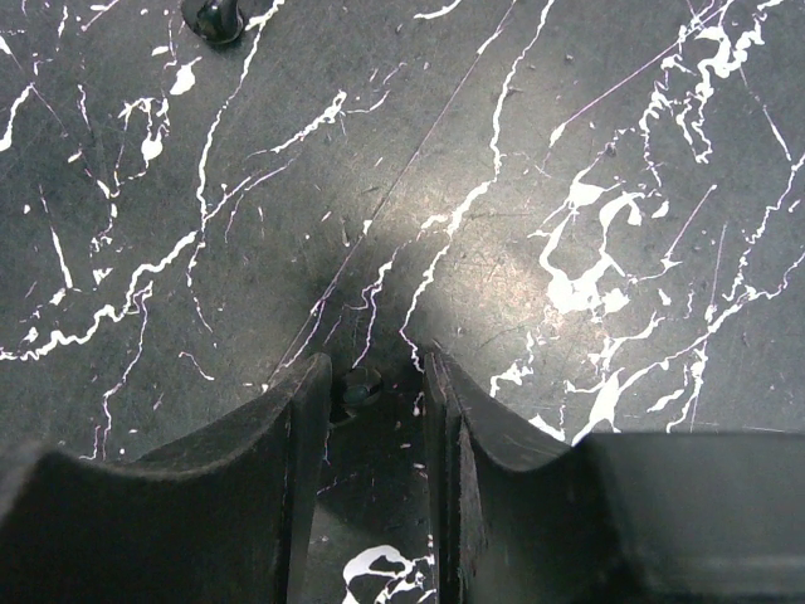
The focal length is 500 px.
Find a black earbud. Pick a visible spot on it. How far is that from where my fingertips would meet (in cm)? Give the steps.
Where the fingertips would meet: pixel (376, 362), depth ≈ 14.9 cm
Black earbud: pixel (219, 22), depth ≈ 13.9 cm
Forward = object depth − fingertip depth = 13.9 − 14.9 = -1.0 cm
Right of the fingertips ≈ -4.4 cm
Down from the fingertips ≈ -9.7 cm
Distance = √(forward² + right² + down²) = √((-1.0)² + (-4.4)² + (-9.7)²) = 10.7 cm
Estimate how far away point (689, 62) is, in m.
0.146
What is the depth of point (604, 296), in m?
0.152
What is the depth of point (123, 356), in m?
0.154
